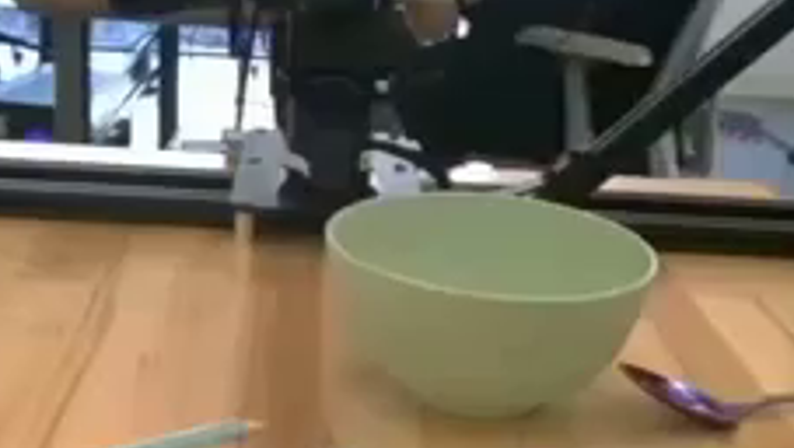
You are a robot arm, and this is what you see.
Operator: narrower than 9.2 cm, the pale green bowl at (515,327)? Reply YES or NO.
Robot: NO.
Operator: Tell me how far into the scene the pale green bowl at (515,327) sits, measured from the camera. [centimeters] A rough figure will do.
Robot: 48 cm.
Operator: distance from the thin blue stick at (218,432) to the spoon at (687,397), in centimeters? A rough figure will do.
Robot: 22 cm.
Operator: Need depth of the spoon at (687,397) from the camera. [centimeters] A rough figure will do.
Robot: 54 cm.
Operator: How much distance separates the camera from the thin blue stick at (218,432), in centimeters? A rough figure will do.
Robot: 50 cm.
